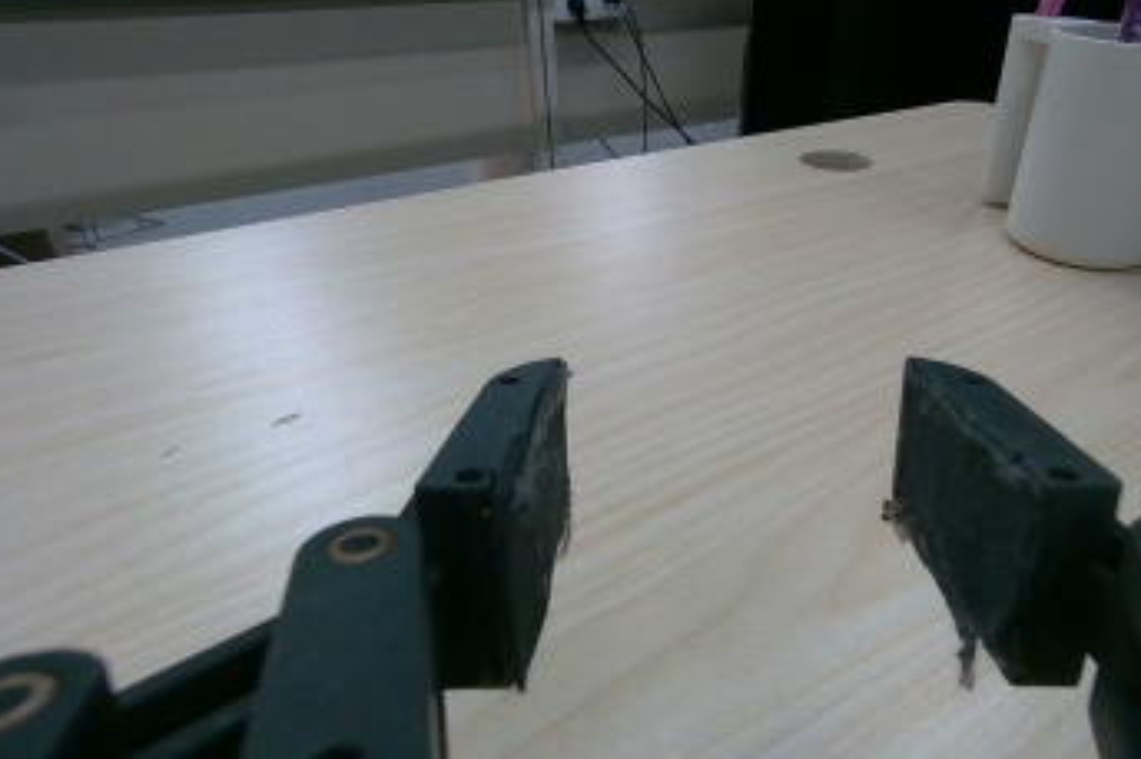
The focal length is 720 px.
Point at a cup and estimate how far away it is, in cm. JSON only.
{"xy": [1129, 101], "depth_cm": 29.1}
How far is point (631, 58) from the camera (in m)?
1.67
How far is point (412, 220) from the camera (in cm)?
38.6
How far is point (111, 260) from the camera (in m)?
0.34
